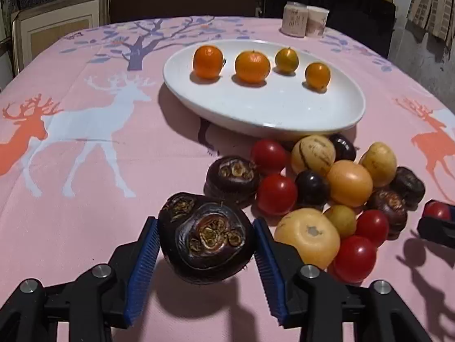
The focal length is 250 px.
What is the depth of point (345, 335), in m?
0.109
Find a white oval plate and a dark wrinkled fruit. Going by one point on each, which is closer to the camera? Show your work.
White oval plate: pixel (282, 108), depth ≈ 28.3 cm
Dark wrinkled fruit: pixel (205, 234), depth ≈ 10.6 cm
Comparison: 10.6 < 28.3
Answer: dark wrinkled fruit
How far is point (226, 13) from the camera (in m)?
1.260
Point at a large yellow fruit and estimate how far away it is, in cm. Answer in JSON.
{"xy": [305, 229], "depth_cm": 13.8}
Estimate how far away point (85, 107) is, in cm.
28.0
